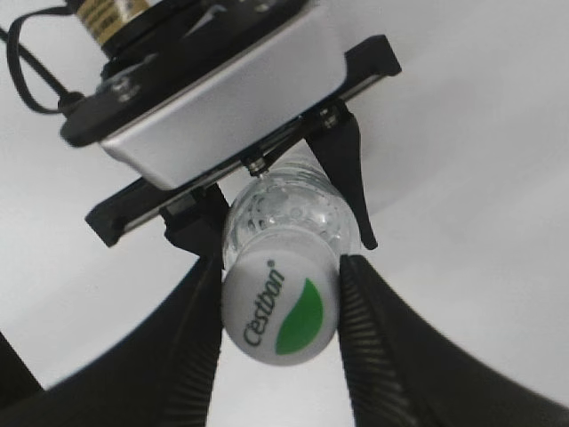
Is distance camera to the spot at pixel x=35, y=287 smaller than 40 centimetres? yes
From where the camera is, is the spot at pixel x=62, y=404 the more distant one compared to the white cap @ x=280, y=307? no
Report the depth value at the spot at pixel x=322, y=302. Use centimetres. about 11 centimetres
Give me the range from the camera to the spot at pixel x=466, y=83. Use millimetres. about 262 millimetres
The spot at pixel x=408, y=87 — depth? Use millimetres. about 266 millimetres
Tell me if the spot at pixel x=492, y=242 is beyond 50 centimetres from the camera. no
